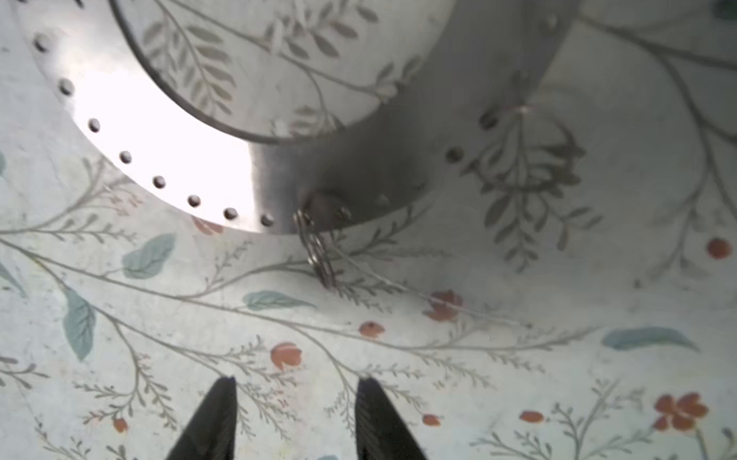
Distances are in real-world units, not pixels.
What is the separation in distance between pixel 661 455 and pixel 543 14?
0.163 meters

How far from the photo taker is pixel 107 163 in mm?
92

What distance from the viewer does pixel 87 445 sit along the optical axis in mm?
141

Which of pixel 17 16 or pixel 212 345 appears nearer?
pixel 17 16

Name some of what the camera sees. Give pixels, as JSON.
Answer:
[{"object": "small split ring", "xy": [318, 248]}]

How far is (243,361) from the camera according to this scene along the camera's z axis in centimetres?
13.0

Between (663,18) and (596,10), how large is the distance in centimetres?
1.6

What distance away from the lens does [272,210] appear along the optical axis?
0.346 feet

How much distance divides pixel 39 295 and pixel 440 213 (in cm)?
13.7

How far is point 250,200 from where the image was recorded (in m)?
0.103

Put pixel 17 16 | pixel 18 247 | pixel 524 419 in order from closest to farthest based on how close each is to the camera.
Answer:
pixel 17 16
pixel 18 247
pixel 524 419

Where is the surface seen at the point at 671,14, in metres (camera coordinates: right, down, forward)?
(0.071, -0.049, 0.099)

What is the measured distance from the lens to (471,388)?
146 millimetres

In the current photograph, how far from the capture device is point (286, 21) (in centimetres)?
8.4

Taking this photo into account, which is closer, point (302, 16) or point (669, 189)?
point (302, 16)

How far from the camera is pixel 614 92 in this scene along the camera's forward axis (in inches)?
4.14

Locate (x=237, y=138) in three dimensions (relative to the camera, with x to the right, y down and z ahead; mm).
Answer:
(-37, -24, 95)
